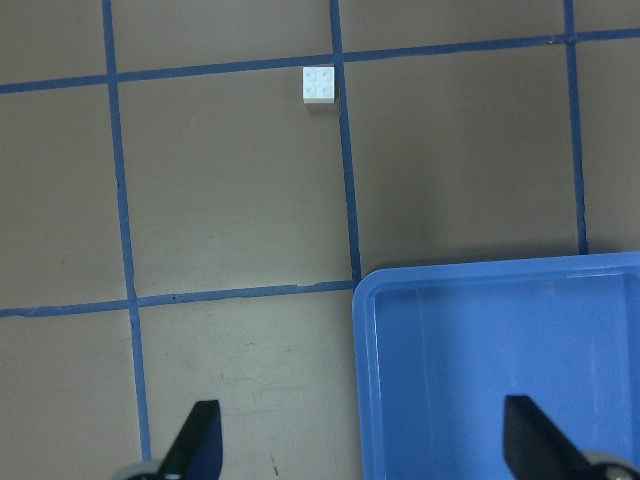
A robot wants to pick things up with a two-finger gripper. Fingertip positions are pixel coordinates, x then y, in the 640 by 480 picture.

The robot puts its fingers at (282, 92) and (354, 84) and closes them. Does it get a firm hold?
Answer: Yes

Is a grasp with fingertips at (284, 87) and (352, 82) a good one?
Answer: Yes

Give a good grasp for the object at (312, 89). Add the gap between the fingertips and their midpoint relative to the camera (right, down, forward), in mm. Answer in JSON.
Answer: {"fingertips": [[294, 88], [343, 88]], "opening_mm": 51, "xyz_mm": [-4, -159, 482]}

